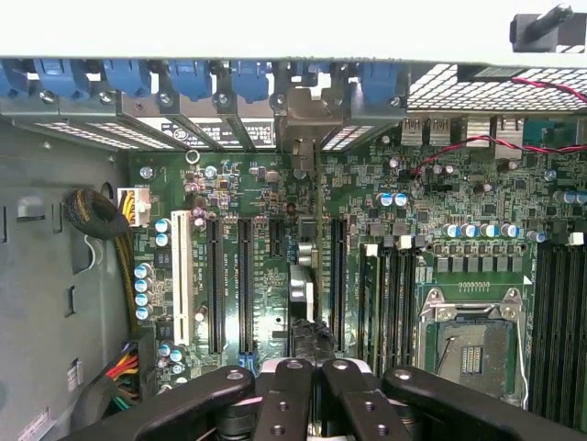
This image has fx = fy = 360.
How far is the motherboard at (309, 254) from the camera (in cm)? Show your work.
Actual span ≈ 27.6 cm
Endpoints: (133, 245), (539, 268)
Span in pixels = √((539 − 133)² + (268 − 245)²) = 407 px
Distance from the camera = focal length × actual span ÷ span in pixels = 360 × 27.6 ÷ 407 = 24.4 cm
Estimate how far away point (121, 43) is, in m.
0.084
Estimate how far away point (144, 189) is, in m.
0.226
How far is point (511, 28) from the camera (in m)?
0.088
